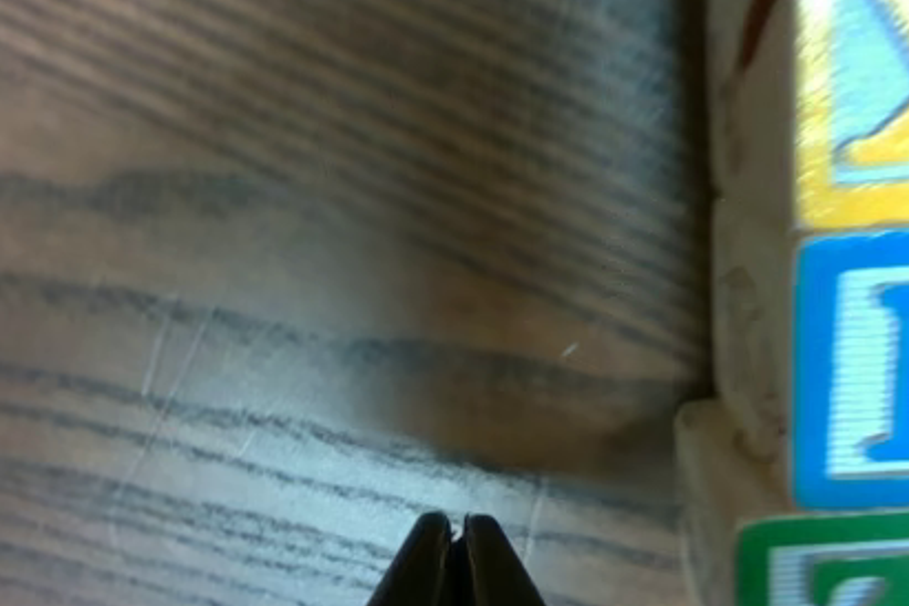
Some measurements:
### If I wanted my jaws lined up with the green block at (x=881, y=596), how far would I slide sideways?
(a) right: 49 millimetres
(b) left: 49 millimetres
(a)

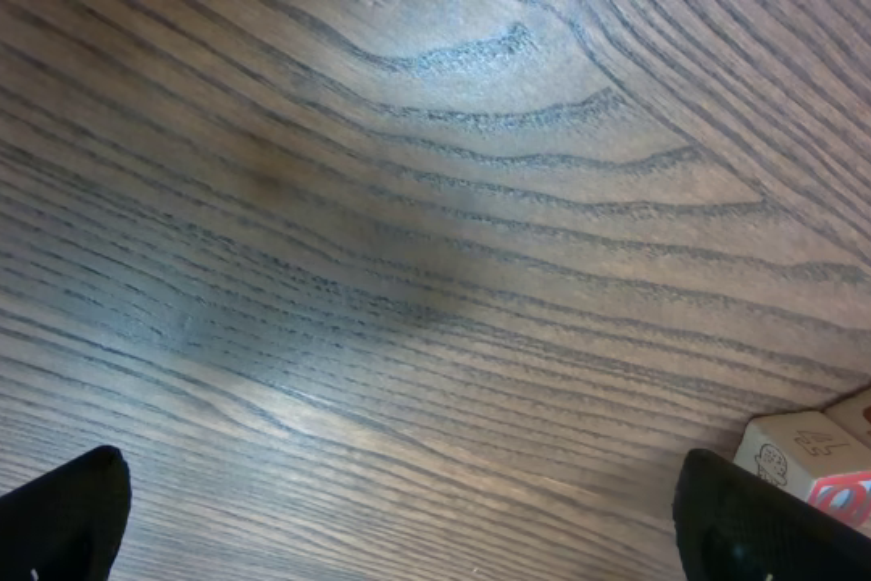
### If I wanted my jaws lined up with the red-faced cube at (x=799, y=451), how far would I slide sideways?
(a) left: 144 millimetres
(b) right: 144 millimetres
(b)

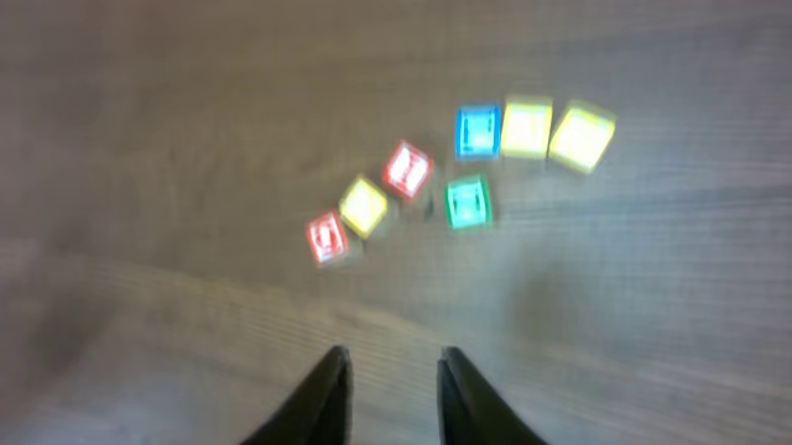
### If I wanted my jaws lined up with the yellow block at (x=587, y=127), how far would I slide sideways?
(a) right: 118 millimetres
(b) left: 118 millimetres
(a)

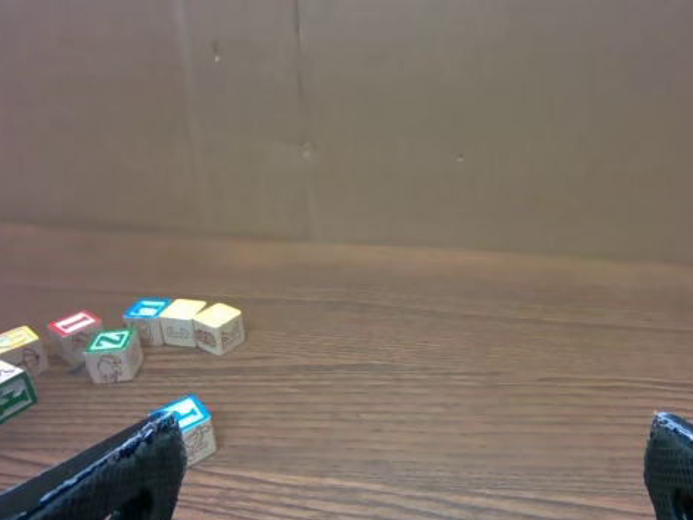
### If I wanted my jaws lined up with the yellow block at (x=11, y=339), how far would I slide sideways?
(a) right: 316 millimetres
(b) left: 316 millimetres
(b)

